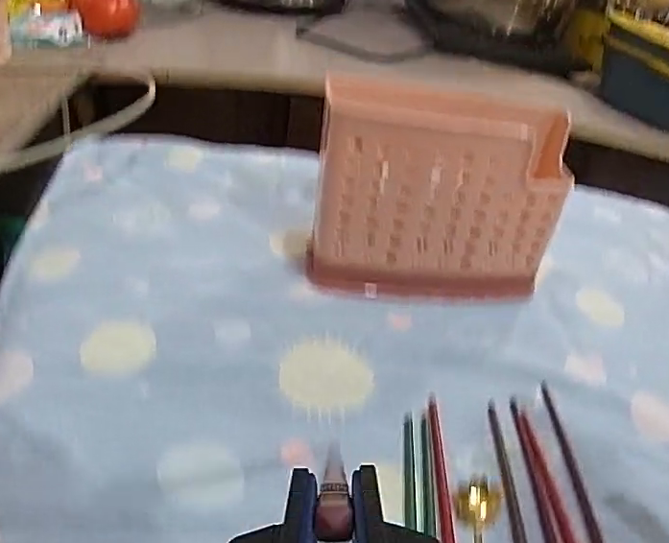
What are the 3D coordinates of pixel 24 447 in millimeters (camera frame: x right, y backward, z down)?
(-182, -300, 99)

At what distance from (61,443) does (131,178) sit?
0.303m

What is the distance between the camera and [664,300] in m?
0.497

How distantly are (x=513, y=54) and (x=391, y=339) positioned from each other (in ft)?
2.258

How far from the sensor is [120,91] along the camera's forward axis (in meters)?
0.768

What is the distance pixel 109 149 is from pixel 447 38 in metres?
0.573

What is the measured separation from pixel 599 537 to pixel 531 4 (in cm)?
84.0

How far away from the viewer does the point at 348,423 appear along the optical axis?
1.139 feet

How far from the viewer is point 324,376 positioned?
0.375 meters

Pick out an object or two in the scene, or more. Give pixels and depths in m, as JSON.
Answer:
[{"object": "table", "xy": [160, 323], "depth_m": 0.395}, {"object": "gold spoon", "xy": [479, 510], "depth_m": 0.301}]

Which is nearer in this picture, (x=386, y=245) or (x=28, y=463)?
(x=28, y=463)

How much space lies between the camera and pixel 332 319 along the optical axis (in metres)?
0.419

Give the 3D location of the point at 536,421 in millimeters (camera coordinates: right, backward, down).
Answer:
(133, -364, 97)

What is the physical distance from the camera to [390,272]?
440 mm

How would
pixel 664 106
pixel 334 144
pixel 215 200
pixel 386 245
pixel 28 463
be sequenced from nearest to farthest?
pixel 28 463, pixel 334 144, pixel 386 245, pixel 215 200, pixel 664 106

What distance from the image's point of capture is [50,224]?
47.2cm

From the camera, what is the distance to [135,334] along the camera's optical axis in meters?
0.384

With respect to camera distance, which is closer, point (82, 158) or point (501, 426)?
point (501, 426)
